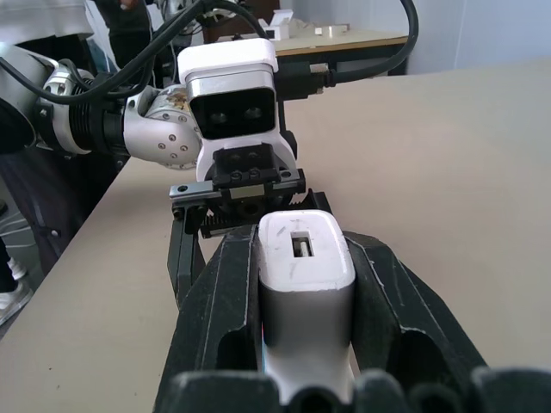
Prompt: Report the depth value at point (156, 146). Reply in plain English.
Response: It's roughly 285 millimetres from the lens.

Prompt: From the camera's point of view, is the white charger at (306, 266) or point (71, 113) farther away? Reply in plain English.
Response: I think point (71, 113).

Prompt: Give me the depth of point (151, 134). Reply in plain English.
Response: About 279 millimetres from the camera.

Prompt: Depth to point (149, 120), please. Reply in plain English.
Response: The camera is 278 millimetres from point (149, 120).

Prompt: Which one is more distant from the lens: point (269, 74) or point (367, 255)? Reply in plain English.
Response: It would be point (269, 74).

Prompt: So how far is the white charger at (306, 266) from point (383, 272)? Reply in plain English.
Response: Estimated: 17 millimetres.

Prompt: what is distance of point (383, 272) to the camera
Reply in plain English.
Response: That's 70 millimetres.

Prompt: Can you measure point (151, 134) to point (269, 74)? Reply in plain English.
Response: 154 millimetres

